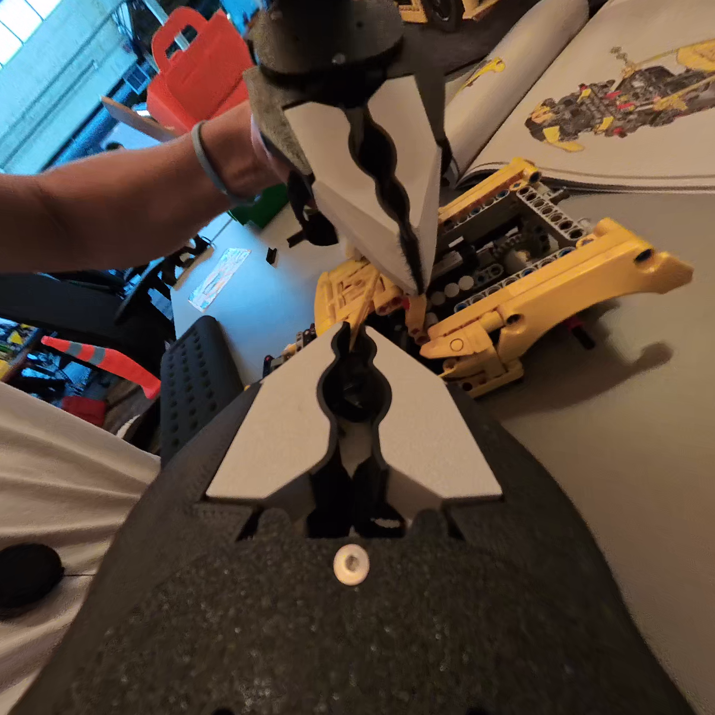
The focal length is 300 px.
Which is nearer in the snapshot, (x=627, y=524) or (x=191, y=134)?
(x=627, y=524)

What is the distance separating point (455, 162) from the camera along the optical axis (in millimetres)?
255

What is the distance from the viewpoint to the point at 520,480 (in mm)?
67

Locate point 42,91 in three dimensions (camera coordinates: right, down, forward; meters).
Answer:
(-4.395, -3.709, 4.187)

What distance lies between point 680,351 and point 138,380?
102.03 inches

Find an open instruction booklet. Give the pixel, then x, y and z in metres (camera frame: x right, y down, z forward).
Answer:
[580,116], at (0.158, -0.171, 0.213)

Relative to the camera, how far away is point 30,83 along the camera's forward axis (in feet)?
13.480

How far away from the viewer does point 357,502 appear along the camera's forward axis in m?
0.175

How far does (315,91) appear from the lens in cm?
14.0

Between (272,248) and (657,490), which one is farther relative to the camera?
(272,248)

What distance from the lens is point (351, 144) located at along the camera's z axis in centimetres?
13.4

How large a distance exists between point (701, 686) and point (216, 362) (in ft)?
1.189

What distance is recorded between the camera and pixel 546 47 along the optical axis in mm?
261

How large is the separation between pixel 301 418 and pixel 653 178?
0.776 feet

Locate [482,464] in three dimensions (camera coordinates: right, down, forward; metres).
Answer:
(0.029, 0.025, 0.070)

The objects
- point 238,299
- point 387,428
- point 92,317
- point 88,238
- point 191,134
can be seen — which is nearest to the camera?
point 387,428

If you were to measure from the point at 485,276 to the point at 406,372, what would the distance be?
8.8 centimetres

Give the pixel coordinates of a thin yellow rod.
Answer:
[364, 309]

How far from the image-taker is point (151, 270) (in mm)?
857
